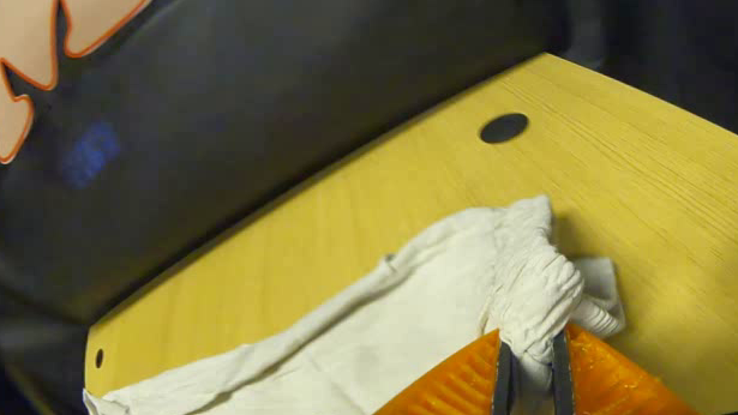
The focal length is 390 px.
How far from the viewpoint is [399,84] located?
1.546 feet

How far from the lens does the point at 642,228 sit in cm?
21.0

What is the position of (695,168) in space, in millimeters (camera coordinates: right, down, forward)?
(246, -30, 214)

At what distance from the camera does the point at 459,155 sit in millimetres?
388

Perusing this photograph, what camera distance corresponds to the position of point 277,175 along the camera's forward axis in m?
0.503

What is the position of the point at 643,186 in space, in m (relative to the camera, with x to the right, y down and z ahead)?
(0.204, -0.015, 0.234)

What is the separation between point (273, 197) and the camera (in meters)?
0.521

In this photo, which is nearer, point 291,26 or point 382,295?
point 382,295

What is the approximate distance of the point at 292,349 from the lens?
10.85 inches

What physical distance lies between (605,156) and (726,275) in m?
0.165

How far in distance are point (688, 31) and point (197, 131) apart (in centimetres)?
74.7

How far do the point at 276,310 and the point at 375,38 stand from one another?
352 mm

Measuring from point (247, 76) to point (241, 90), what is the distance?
0.069ft

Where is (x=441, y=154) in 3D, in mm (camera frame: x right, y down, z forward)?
(77, -65, 406)

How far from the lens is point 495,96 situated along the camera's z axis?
0.449m

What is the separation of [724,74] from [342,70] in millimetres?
579

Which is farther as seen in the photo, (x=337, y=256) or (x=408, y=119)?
(x=408, y=119)

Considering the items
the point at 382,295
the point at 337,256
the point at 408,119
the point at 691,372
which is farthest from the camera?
the point at 408,119

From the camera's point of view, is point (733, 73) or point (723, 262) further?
point (733, 73)

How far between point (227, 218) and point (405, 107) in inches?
11.89

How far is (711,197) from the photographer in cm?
18.9

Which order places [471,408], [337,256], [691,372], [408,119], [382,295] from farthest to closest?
[408,119]
[337,256]
[382,295]
[691,372]
[471,408]

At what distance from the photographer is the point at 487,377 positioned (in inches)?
3.96
